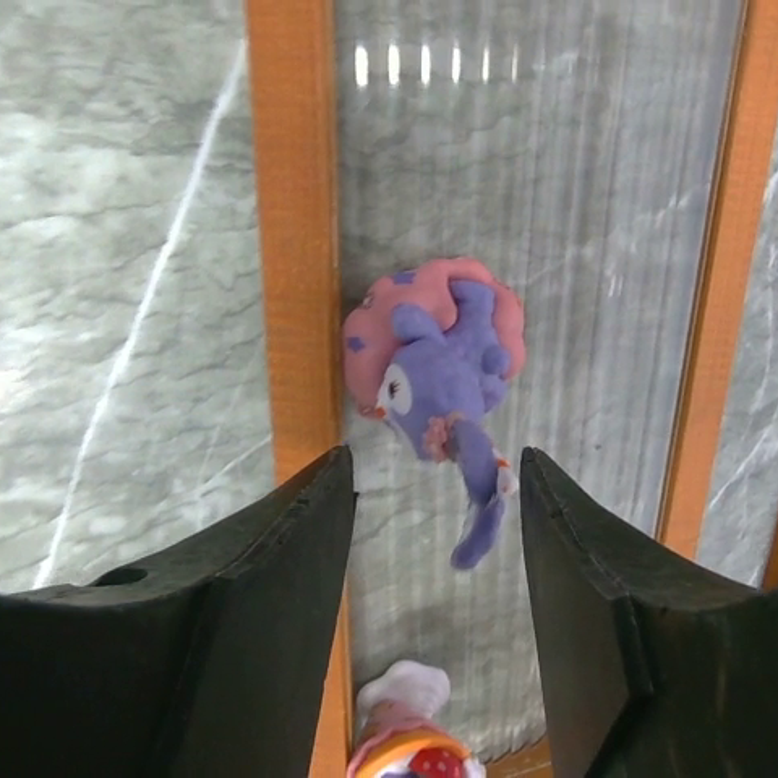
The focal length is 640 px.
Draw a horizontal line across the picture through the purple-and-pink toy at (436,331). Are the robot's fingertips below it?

yes

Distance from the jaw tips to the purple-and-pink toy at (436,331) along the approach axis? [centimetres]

4.5 centimetres

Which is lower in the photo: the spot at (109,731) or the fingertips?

the spot at (109,731)

